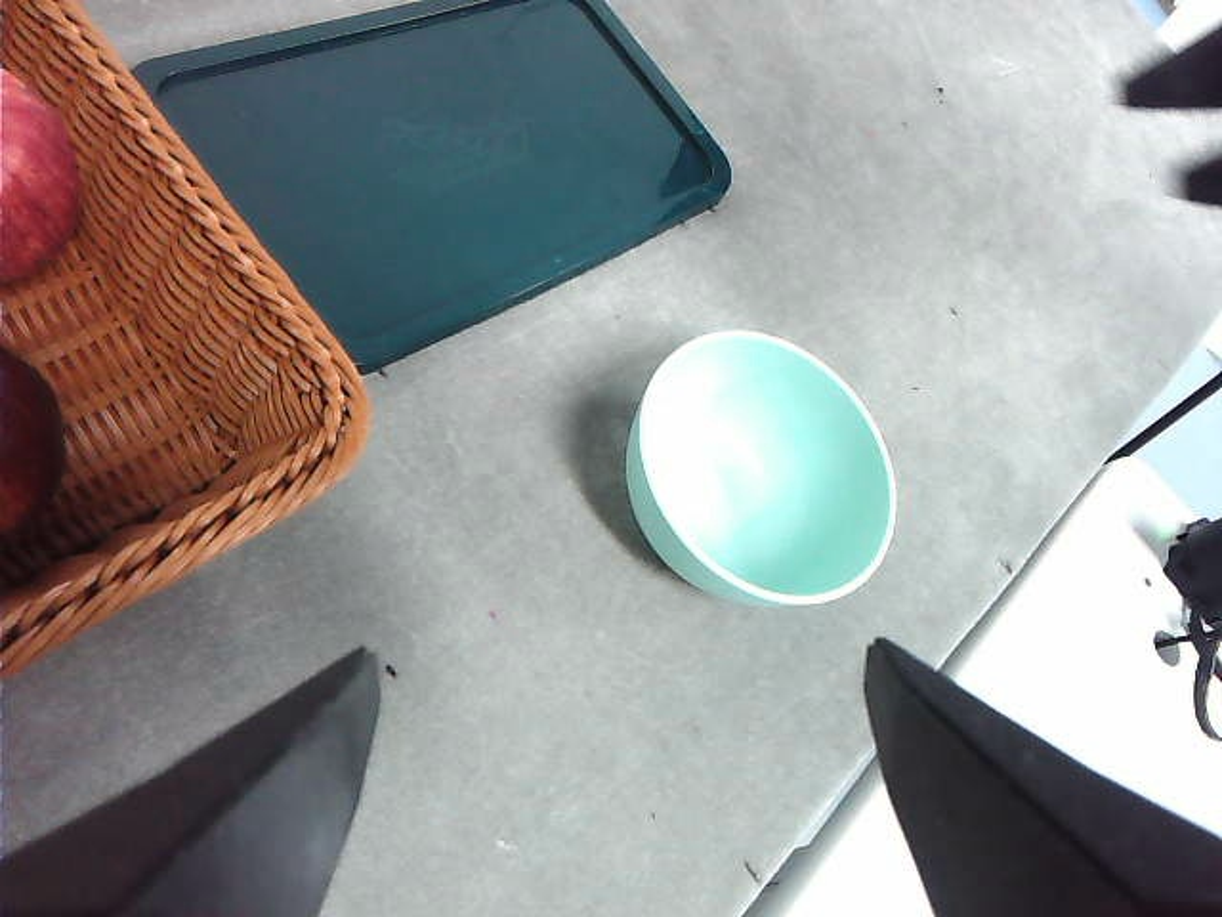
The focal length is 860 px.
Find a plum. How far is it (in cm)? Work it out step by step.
Position in the image: (21, 440)
Endpoints: (32, 367), (32, 520)
Apparent span = 520 - 367 = 153 px
Real span ≈ 4.6 cm
Distance from the camera = focal length * real span / apparent span = 860 * 4.6 / 153 = 25.9 cm
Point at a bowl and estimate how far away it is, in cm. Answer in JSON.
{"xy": [766, 469], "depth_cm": 42.3}
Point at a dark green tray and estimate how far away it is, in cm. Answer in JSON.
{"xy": [440, 161], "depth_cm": 41.0}
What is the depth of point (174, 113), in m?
0.36
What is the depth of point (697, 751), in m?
0.35
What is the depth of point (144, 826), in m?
0.08
